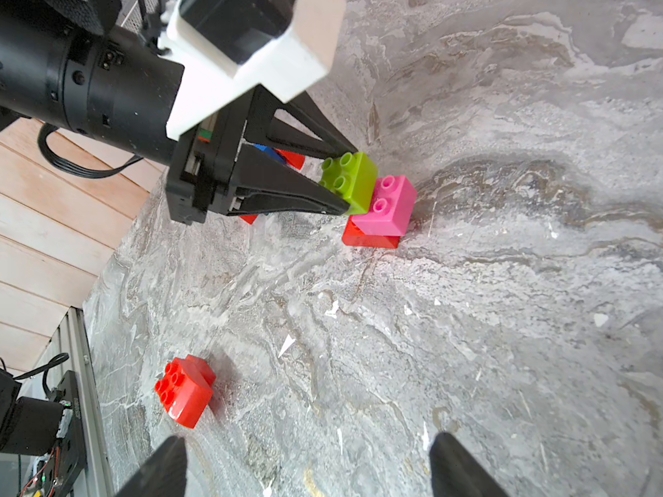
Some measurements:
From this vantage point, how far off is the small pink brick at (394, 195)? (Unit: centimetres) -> Estimated at 22.0 cm.
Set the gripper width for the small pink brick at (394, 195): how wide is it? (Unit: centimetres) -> I'd say 2.9 cm.
